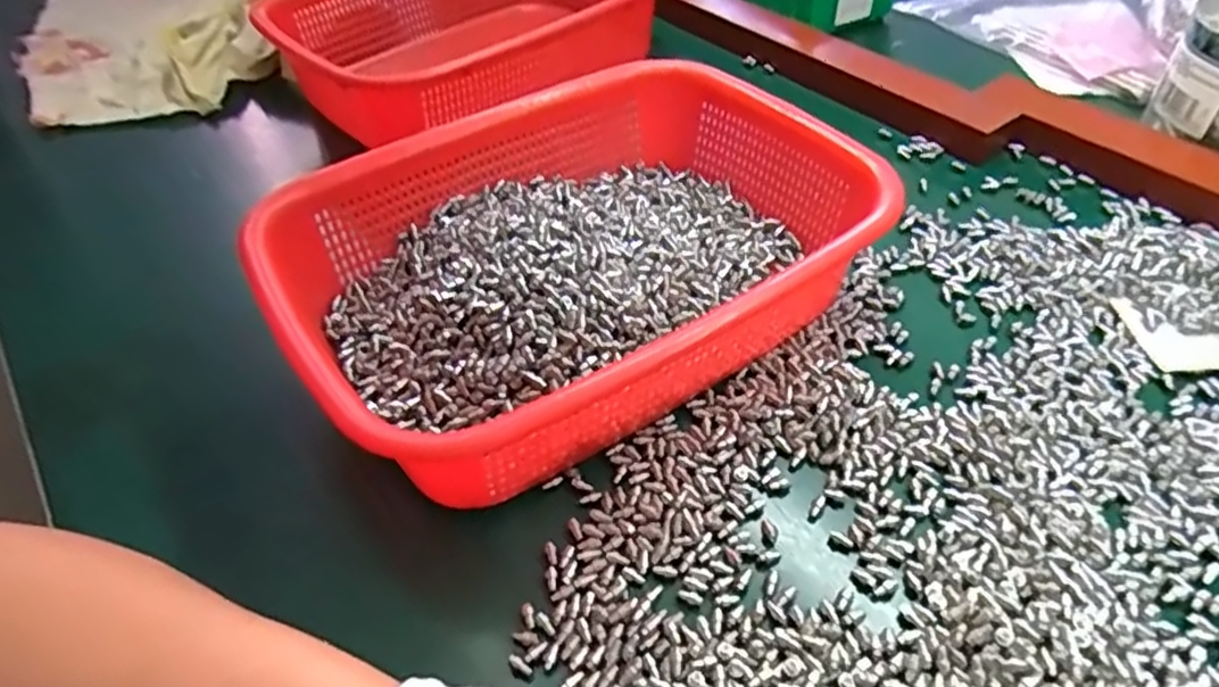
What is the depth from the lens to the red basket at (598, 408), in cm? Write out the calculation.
Edges: (326, 418), (853, 138)
Real size across the view: about 30.4 cm
Size in pixels = sqrt((853 - 326)^2 + (418 - 138)^2) = 597 px
Focal length: about 740 px
Distance = focal length * real size / size in pixels = 740 * 30.4 / 597 = 37.7 cm
